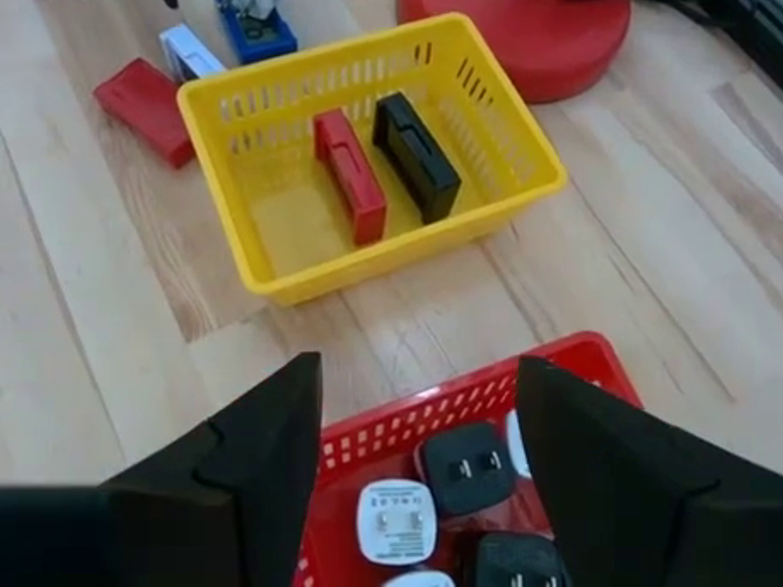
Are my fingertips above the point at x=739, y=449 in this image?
Yes.
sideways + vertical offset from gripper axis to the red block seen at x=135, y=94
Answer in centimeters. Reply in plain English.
It's 13.9 centimeters left and 4.7 centimeters up.
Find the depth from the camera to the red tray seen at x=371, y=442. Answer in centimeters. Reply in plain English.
Roughly 22.6 centimeters from the viewpoint.
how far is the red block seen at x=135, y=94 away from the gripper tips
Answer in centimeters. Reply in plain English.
It's 26.7 centimeters.
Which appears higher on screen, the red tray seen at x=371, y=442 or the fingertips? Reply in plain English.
In the photo, the fingertips appear higher than the red tray seen at x=371, y=442.
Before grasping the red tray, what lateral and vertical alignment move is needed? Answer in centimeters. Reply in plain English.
Just 1.0 centimeters left and 8.4 centimeters down.
